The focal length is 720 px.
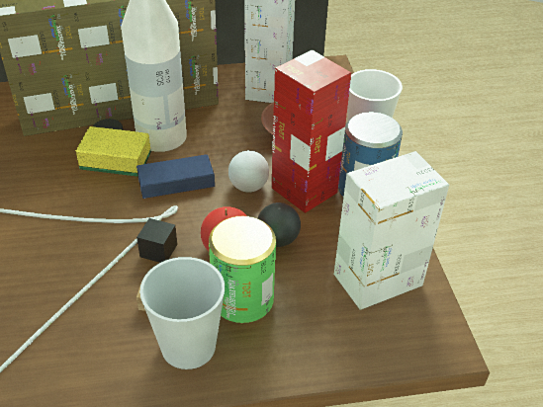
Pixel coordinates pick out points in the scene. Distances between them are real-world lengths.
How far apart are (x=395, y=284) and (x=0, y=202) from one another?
1.785 feet

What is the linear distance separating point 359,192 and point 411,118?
200.1cm

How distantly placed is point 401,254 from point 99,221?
1.316ft

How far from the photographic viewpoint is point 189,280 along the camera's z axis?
0.786 meters

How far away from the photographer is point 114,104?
1.095 meters

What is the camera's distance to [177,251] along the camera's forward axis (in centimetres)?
91.7

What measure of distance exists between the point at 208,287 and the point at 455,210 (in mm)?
1688

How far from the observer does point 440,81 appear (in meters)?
2.879

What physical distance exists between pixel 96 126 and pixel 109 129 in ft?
0.156

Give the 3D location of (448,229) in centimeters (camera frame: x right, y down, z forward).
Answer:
(55.7, 8.3, 226.9)

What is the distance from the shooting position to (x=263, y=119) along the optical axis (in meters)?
1.087

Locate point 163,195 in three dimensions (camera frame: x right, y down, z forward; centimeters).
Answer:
(-15.0, -1.2, 99.3)

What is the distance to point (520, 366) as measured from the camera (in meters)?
1.900

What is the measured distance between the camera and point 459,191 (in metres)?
2.403

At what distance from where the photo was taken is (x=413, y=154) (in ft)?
2.643

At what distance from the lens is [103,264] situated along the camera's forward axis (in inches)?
35.36

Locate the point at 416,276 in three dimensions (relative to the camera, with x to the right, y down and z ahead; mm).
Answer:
(174, 87, 863)

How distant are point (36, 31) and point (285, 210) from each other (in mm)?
427
